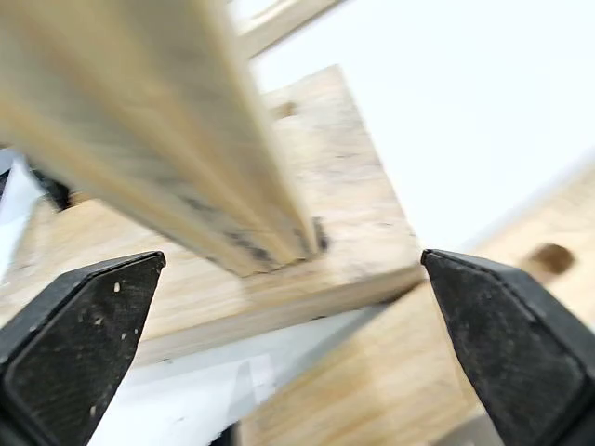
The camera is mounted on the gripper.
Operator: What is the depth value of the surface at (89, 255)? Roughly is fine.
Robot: 0.16 m
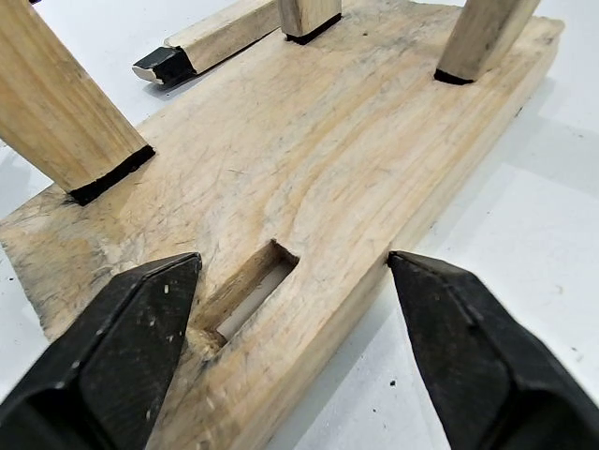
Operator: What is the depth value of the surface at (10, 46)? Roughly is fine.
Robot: 0.10 m
